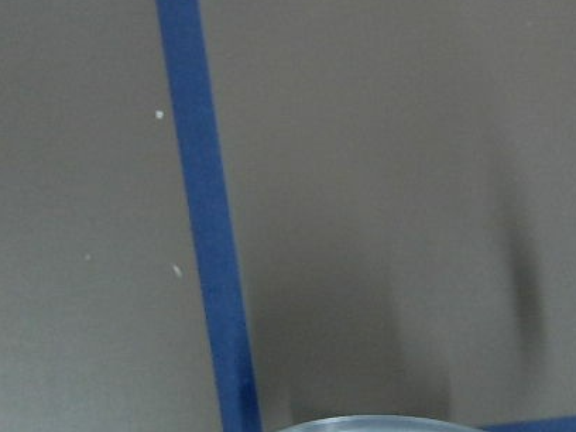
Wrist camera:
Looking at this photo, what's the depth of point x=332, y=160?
16.6 cm
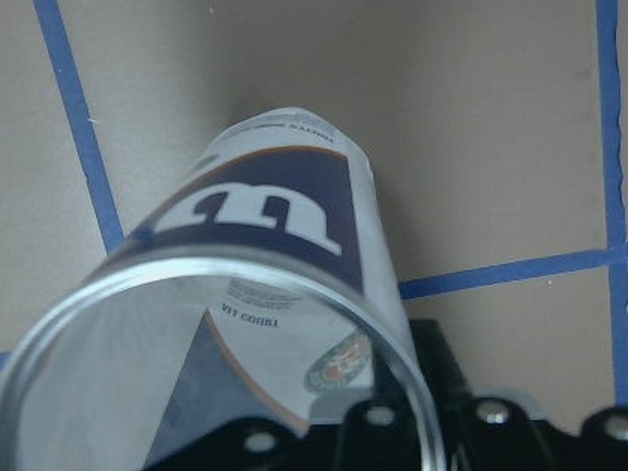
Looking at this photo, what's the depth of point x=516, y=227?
33.6 cm
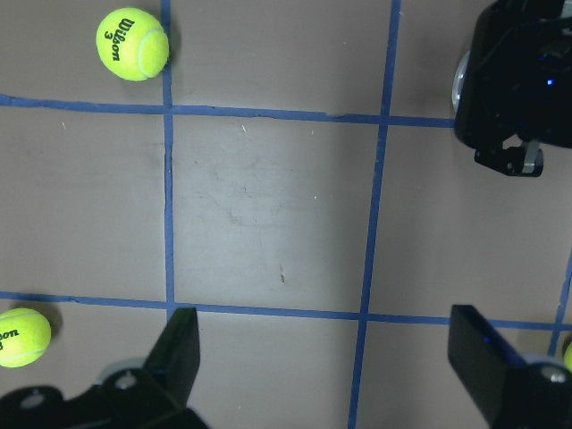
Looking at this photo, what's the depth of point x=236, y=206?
48.6 cm
